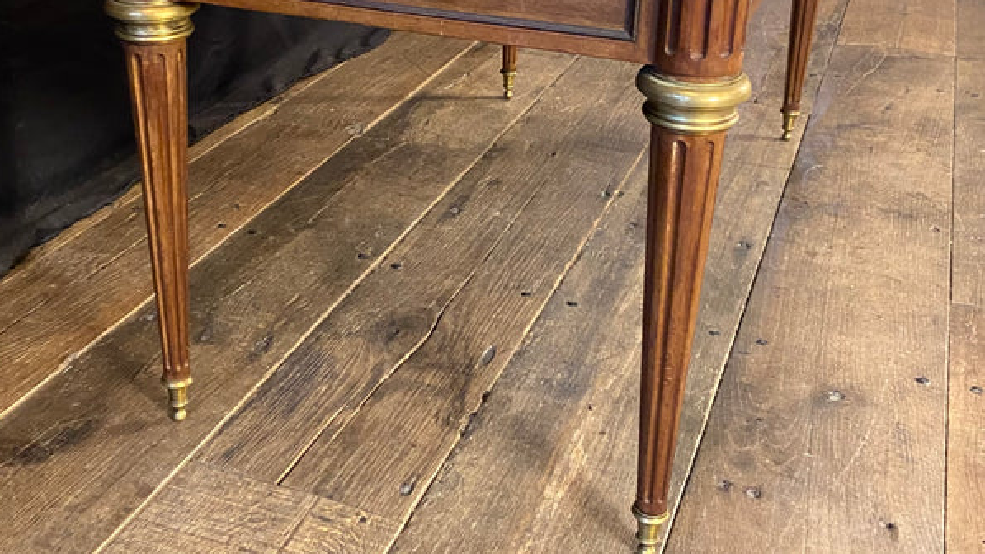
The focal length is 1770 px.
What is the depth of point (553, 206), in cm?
229.4
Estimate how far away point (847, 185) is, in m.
2.385
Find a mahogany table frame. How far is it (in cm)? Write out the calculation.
Location: (472, 4)
Endpoints: (109, 4), (796, 116)
Apparent size = √((796 - 109)² + (116 - 4)²) = 696 px
Actual size ≈ 60.6 cm
Depth = focal length × actual size / apparent size = 1770 × 60.6 / 696 = 154.1 cm
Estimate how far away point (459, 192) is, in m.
2.336
